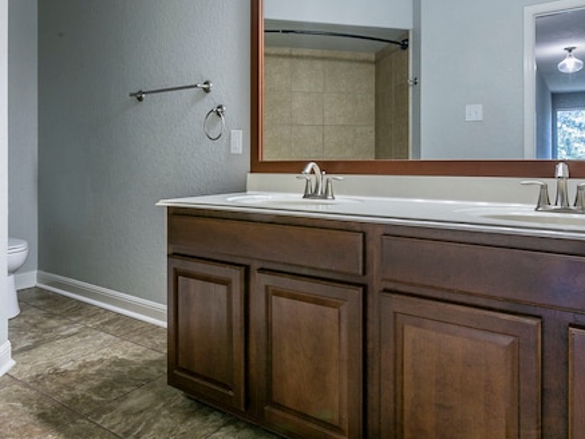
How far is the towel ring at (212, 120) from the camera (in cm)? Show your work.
Endpoints: (215, 105), (215, 141)
Actual span ≈ 18.2 cm
Span in the image = 141 − 105 = 36 px
Focal length ≈ 440 px
Depth = focal length × actual span ÷ span in the image = 440 × 18.2 ÷ 36 = 222.4 cm
